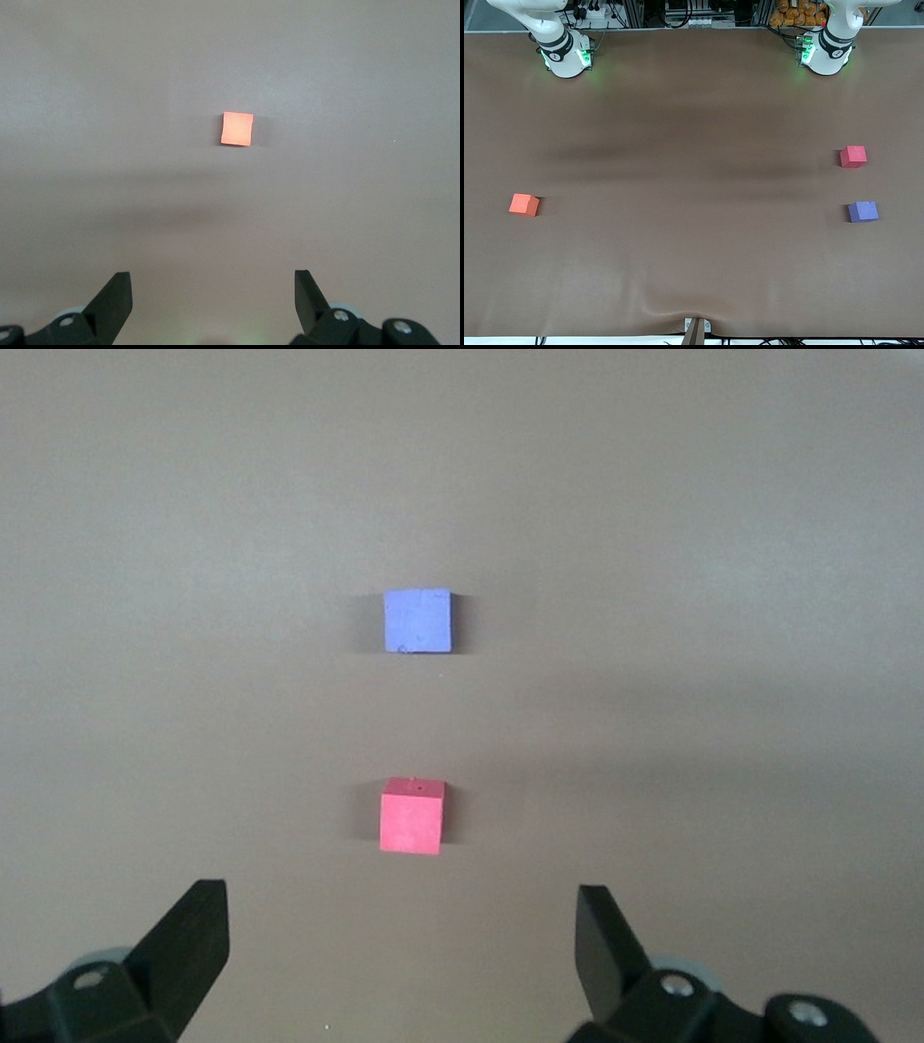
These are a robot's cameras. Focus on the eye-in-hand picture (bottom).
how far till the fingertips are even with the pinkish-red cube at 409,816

about 16.4in

